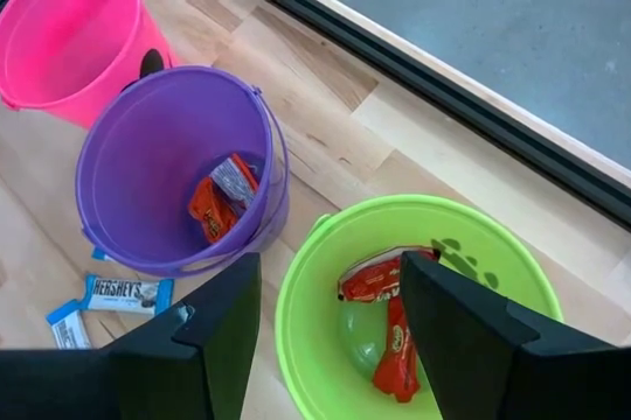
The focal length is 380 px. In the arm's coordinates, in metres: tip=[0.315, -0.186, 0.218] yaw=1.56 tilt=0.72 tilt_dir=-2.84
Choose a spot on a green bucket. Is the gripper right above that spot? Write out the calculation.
Green bucket: pixel (331, 331)
Spot straight below the gripper: (385, 313)
Gap right in the picture ≈ -0.042 m
Gap up in the picture ≈ -0.014 m
Picture right, in the arm's axes = (cos(yaw), sin(yaw)) = (cos(1.56), sin(1.56)) = (0.011, 1.000)
Picture up, in the arm's axes = (-sin(yaw), cos(yaw)) = (-1.000, 0.011)
Move = gap right × picture right + gap up × picture up = -0.042 × (0.011, 1.000) + (-0.014) × (-1.000, 0.011) = (0.014, -0.042) m
New position = tip + move = (0.315, -0.186) + (0.014, -0.042) = (0.329, -0.228) m
Distance to move = √(0.014² + (-0.042)²) = 0.044 m
Lined up (within 0.02 m)? 0.044 ≥ 0.02, so no
